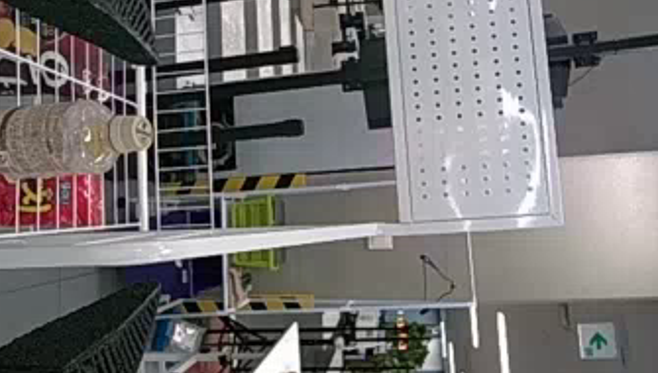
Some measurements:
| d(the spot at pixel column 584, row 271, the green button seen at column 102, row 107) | can't see any green button |
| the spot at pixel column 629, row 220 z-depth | 1.83 m |
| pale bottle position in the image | column 61, row 138 |
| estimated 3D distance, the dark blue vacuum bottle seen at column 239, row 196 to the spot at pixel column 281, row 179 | can't see any dark blue vacuum bottle |
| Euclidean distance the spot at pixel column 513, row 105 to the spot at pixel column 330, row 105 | 1.77 m |
